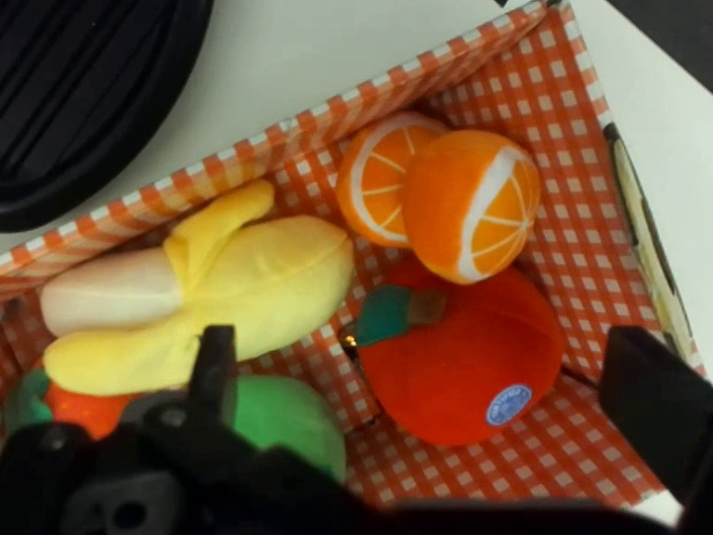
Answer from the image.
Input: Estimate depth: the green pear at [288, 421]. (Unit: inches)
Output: 10.4
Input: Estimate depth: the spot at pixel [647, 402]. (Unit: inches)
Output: 5.8
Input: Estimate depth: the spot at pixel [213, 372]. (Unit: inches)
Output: 5.1
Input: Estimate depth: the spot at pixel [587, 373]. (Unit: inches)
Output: 11.9
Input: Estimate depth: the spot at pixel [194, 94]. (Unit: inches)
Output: 11.3
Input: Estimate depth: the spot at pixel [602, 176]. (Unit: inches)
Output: 9.4
